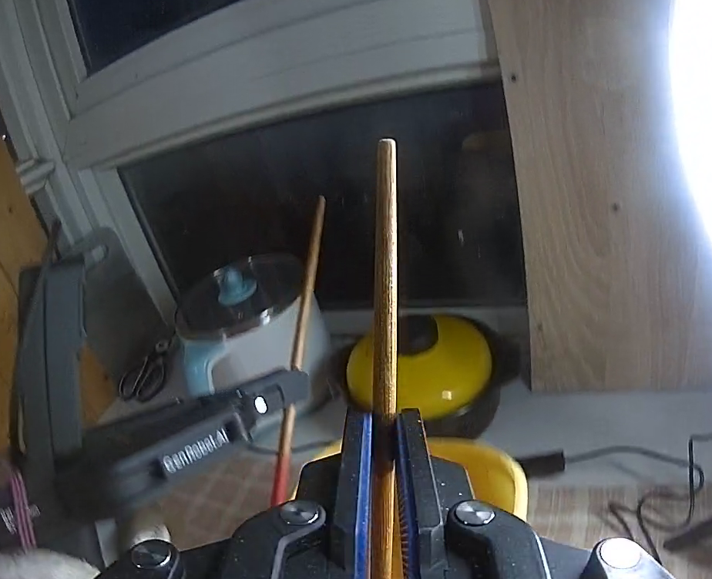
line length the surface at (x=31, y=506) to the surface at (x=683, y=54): 328 mm.
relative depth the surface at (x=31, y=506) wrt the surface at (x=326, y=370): -425 mm.
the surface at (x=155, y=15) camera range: 503 mm.
